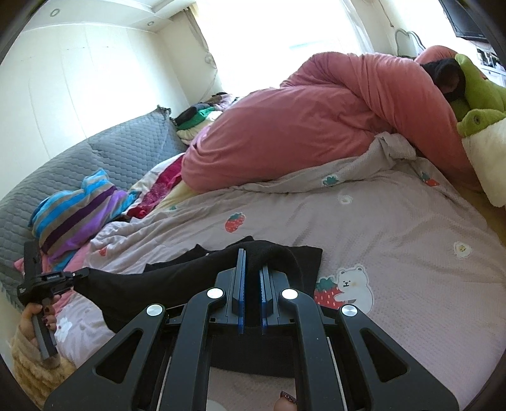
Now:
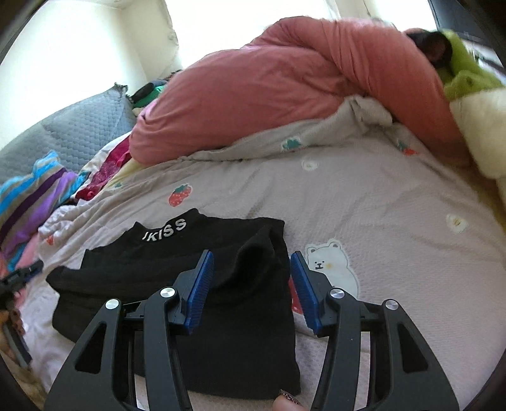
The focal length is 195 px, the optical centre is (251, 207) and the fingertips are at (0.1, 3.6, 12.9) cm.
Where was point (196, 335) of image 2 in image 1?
[242, 335]
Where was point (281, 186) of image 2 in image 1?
[321, 219]
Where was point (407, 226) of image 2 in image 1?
[419, 253]
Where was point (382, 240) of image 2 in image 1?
[396, 264]
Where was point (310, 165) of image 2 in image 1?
[345, 199]
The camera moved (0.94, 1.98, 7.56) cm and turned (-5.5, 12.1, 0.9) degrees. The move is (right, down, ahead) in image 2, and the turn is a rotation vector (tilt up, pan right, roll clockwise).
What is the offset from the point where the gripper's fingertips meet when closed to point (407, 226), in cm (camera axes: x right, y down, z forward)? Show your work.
Same point in image 1: (419, 253)
Lens distortion: too large to triangulate
Depth: about 18.1 cm
Right of the camera: about 19.2 cm
Down from the camera: about 2.3 cm
From the fingertips = (right, down, depth) - fingertips = (19.2, 2.3, 18.1) - (0.1, 3.6, 12.9) = (19.1, -1.3, 5.2) cm
Between the fingers? no
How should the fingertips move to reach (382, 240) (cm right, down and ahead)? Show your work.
Same point in image 1: (396, 264)
Lens distortion: too large to triangulate
Depth: about 18.4 cm
Right of the camera: about 15.0 cm
Down from the camera: about 3.8 cm
From the fingertips = (right, down, depth) - fingertips = (15.0, 3.8, 18.4) - (0.1, 3.6, 12.9) = (14.9, 0.2, 5.5) cm
Between the fingers? no
